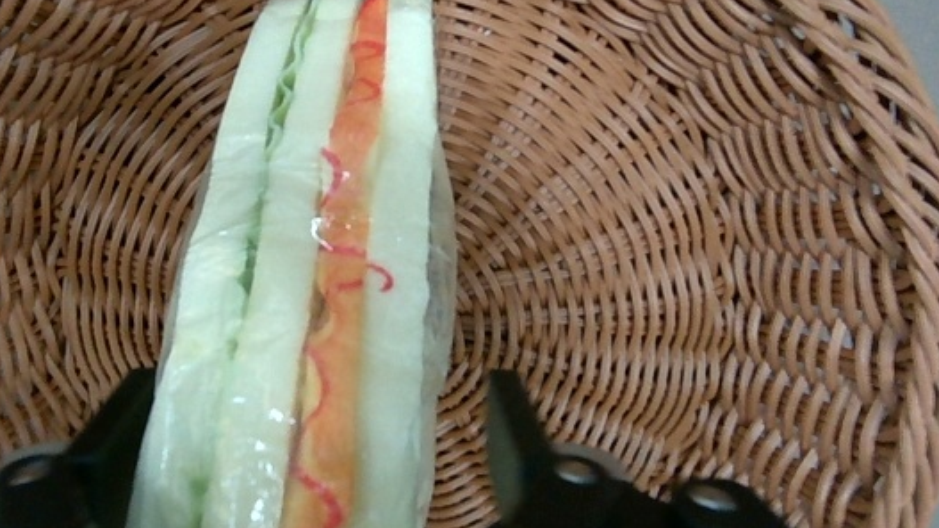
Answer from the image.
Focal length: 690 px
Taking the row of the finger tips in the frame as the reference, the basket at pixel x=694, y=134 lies above it.
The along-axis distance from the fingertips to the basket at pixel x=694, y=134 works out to 1.9 inches.
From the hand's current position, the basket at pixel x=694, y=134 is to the right.
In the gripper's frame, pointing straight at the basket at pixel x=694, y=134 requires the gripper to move up.
